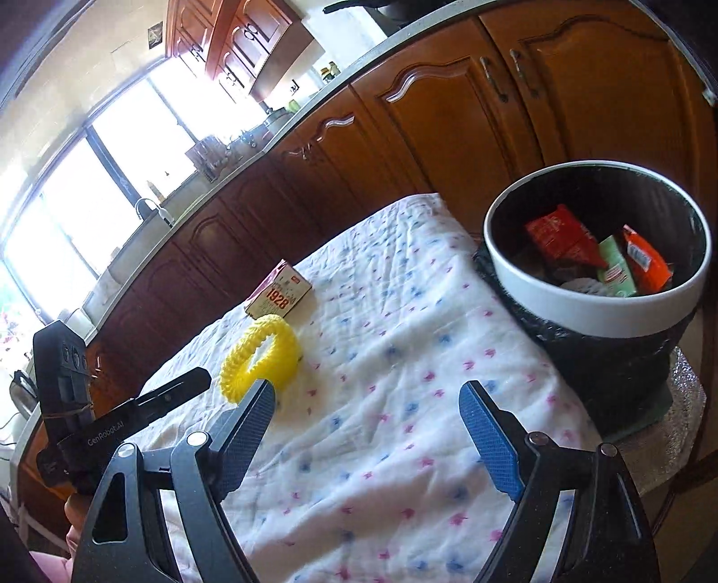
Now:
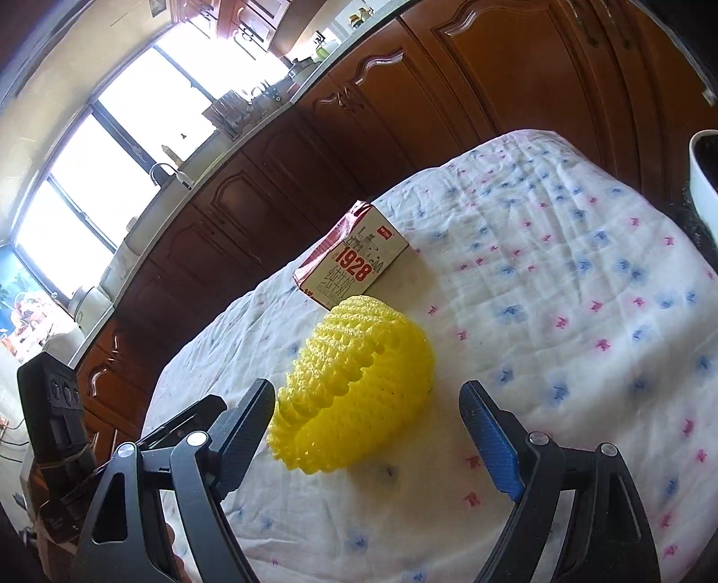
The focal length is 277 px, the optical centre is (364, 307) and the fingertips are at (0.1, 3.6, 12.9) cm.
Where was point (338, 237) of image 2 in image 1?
[268, 282]
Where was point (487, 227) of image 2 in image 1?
[353, 274]
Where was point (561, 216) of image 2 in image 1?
[394, 264]
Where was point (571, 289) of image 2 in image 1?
[379, 306]
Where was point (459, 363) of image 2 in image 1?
[315, 347]
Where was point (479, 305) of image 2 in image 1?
[332, 318]
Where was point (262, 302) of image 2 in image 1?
[227, 326]
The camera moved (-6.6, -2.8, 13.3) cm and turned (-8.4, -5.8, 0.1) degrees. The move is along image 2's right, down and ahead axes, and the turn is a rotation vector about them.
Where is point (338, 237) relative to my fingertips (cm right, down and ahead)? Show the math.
Match in image 1: (268, 282)
Lens distortion: too large to triangulate
Estimated depth: about 20.6 cm
Right of the camera = (x - centre x) * depth / focal length = (338 - 364) * 20.6 / 277 = -1.9 cm
Down from the camera = (y - centre y) * depth / focal length = (237 - 307) * 20.6 / 277 = -5.2 cm
From the fingertips = (right, down, depth) - fingertips = (-1.9, -5.2, 20.6) - (0.1, 3.6, 12.9) = (-2.0, -8.8, 7.7) cm
Between the fingers? no
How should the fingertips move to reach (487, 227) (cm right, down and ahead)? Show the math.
Match in image 1: (353, 274)
Lens distortion: too large to triangulate
Estimated depth: about 17.2 cm
Right of the camera: about 8.5 cm
Down from the camera: about -5.5 cm
From the fingertips = (right, down, depth) - fingertips = (8.5, -5.5, 17.2) - (0.1, 3.6, 12.9) = (8.4, -9.1, 4.3) cm
Between the fingers? no
